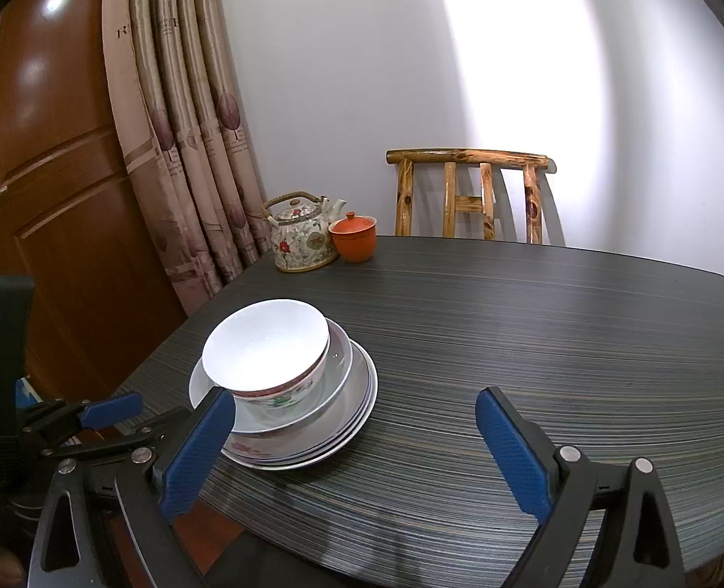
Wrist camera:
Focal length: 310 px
bowl (x, y):
[265, 346]
range to the plates at [352, 413]:
24.4 centimetres.
